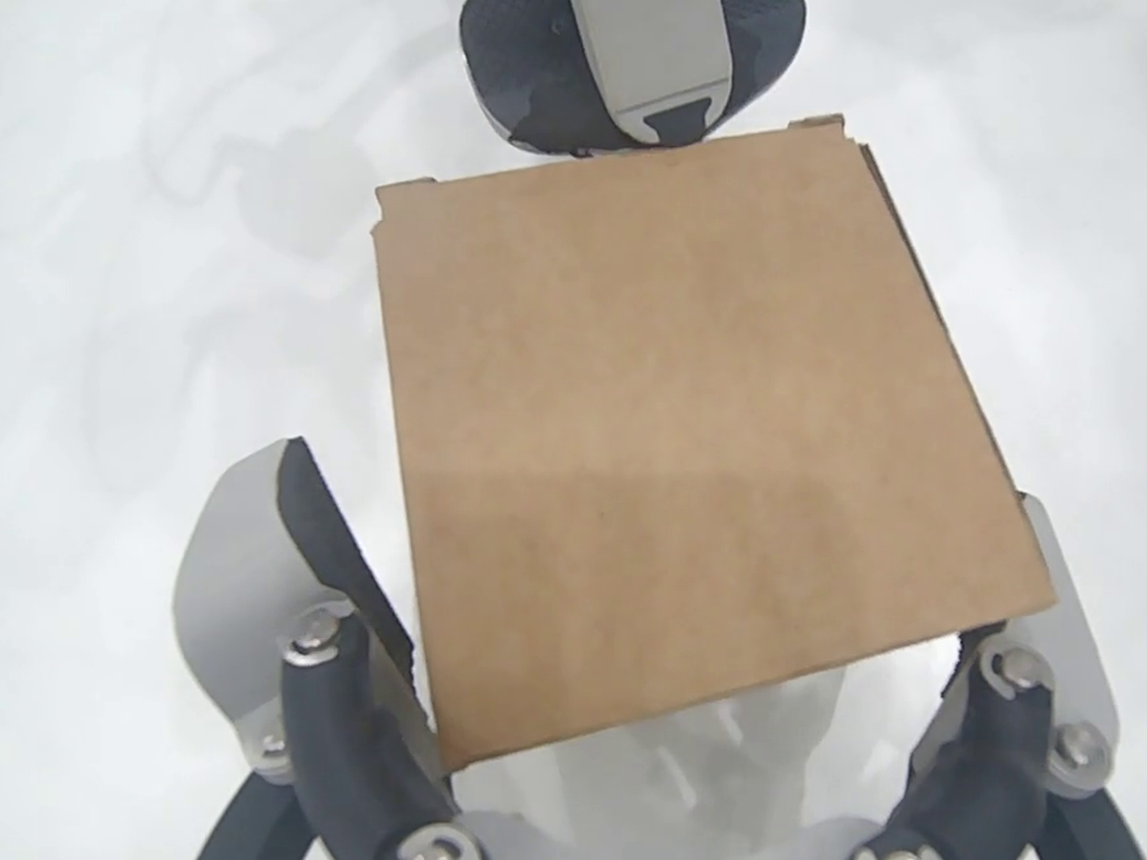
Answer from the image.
| the cardboard at (697, 452)_width (centimetres) | 8.1 |
